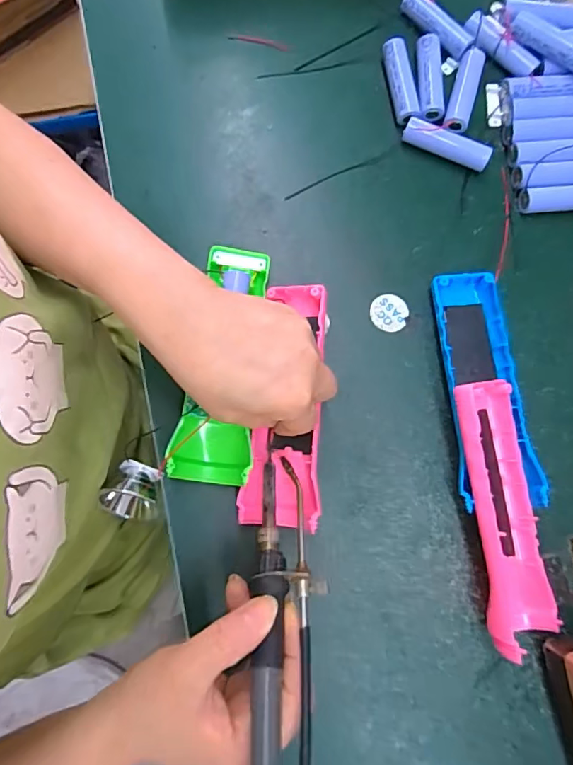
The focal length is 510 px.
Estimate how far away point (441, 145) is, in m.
0.369
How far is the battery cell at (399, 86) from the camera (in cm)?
39.0
